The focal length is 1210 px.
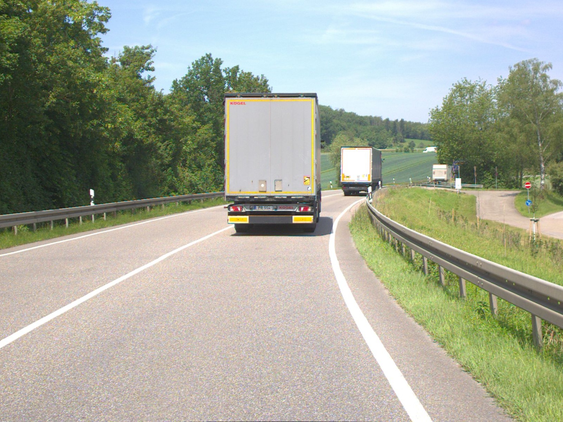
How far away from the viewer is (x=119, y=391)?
8.95 meters

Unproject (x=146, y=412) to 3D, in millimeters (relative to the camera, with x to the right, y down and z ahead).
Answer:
(-903, 1340, 8081)

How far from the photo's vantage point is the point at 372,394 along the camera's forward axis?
8779mm

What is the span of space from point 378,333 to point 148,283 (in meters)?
6.53

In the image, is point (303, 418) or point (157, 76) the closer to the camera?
point (303, 418)

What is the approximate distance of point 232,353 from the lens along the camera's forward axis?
35.5 ft

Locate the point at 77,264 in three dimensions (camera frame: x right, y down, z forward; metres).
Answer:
(-3.73, 0.96, 22.02)

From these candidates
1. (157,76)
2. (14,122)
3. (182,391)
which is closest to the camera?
(182,391)

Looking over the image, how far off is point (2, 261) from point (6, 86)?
54.6 feet

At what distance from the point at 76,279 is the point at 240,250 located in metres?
7.42

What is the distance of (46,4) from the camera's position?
140 ft

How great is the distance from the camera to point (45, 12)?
42315 millimetres

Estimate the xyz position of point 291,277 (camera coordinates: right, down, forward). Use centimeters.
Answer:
(16, 104, 1895)

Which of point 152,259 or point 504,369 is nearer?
point 504,369

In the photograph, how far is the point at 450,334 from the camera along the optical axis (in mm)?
11537

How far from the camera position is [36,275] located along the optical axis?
765 inches

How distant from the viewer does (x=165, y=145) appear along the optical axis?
6430 cm

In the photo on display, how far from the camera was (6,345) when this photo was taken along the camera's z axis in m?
11.3

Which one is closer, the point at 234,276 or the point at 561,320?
the point at 561,320

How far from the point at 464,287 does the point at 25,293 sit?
592cm

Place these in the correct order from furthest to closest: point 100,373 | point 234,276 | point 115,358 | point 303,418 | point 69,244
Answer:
1. point 69,244
2. point 234,276
3. point 115,358
4. point 100,373
5. point 303,418

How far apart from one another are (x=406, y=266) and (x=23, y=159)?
85.6 ft

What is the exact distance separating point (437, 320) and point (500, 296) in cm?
109
